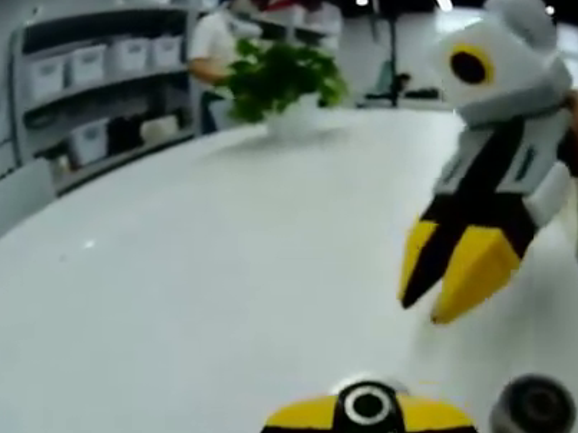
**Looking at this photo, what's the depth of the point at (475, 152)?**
15.9 cm

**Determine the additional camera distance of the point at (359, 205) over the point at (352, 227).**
5.1 cm

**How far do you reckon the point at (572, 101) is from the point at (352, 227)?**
23.5 cm

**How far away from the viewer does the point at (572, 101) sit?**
11.7 cm

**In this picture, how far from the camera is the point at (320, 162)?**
56.8 cm

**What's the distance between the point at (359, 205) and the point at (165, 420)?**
30.1 cm

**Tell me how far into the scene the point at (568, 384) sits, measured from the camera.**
9.4 cm

